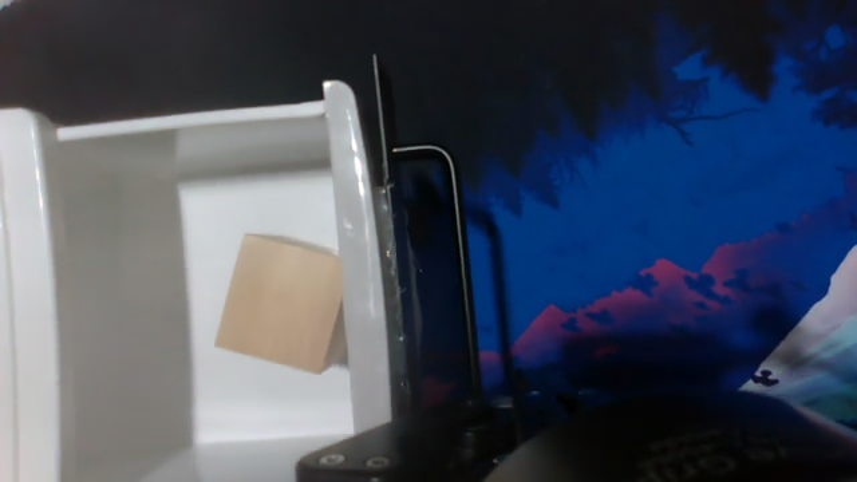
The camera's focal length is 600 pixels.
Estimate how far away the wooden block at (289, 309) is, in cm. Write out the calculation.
Physical size ≈ 5.2 cm
Opposite edges: (275, 362), (307, 243)
Size in the image = sqrt((307 - 275)^2 + (362 - 243)^2) = 123 px
Depth = focal length * physical size / size in the image = 600 * 5.2 / 123 = 25.4 cm
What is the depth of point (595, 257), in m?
0.395
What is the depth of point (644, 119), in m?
0.393
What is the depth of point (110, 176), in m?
0.297
